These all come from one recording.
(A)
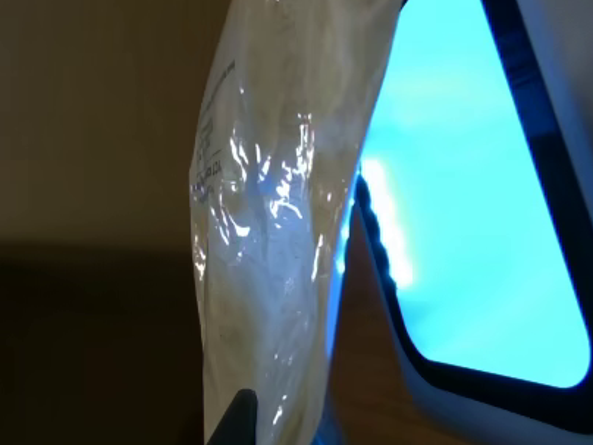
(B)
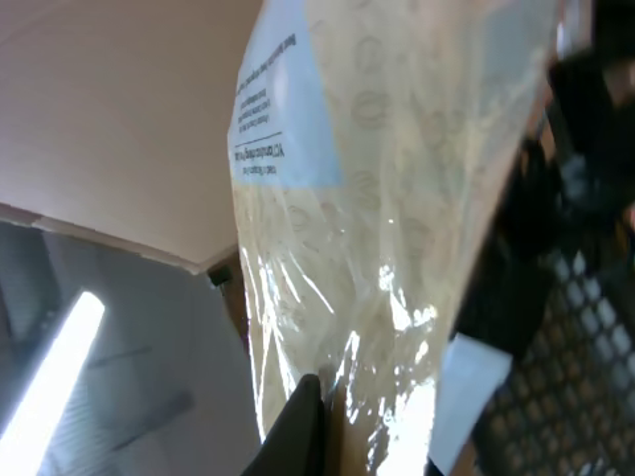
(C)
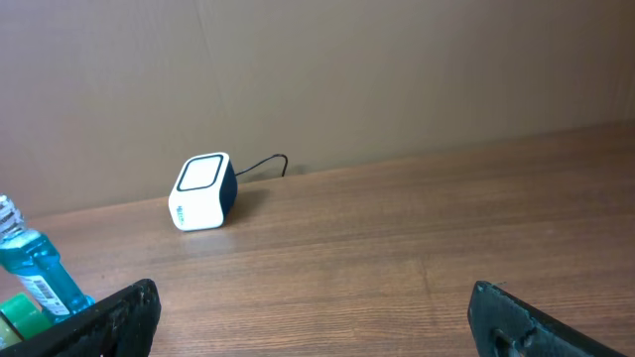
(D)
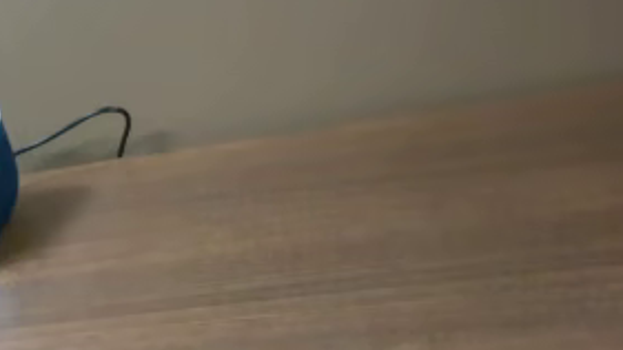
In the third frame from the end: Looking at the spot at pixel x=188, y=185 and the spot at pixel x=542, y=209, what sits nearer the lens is the spot at pixel x=542, y=209.
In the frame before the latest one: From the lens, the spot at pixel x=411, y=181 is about 529 millimeters away.
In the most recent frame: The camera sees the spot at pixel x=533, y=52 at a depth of 630 millimeters.
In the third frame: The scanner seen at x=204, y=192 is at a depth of 507 millimeters.
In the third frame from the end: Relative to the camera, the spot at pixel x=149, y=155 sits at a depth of 694 millimeters.
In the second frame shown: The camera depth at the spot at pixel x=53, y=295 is 2197 millimeters.
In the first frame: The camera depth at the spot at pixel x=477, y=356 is 98 millimeters.
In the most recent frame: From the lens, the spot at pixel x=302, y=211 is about 508 millimeters away.
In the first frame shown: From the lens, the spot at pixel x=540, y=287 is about 79 millimeters away.
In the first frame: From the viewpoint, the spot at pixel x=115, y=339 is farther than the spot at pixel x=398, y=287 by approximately 700 millimeters.
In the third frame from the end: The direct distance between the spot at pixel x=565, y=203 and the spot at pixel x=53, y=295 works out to 2439 millimeters.
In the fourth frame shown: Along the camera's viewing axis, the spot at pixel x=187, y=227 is 508 millimeters out.
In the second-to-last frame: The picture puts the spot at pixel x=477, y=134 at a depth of 596 millimeters.
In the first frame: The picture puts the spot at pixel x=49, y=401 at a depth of 792 millimeters.
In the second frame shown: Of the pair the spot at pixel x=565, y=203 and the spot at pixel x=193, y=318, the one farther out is the spot at pixel x=193, y=318.
